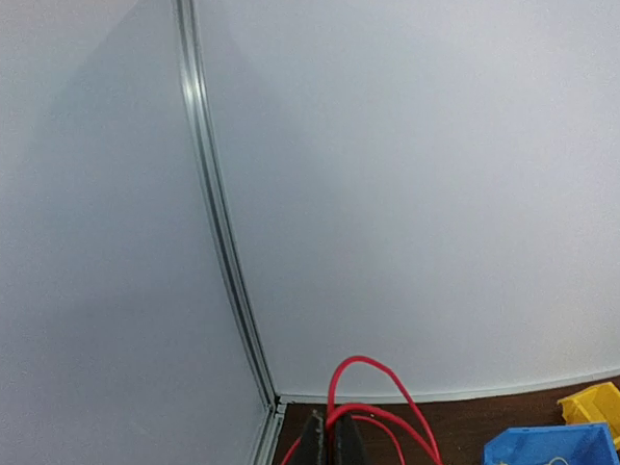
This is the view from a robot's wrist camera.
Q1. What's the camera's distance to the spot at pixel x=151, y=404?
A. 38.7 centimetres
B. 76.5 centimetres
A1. A

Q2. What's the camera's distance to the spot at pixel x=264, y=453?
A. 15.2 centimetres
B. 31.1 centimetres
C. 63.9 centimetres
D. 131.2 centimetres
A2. C

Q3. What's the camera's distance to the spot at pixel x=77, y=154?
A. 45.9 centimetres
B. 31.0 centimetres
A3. B

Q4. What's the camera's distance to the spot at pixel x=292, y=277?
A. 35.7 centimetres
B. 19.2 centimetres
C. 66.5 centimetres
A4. C

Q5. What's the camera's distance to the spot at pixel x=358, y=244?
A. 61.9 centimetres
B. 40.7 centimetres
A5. A

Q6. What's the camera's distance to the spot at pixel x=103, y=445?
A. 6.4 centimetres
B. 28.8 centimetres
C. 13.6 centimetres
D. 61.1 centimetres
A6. B

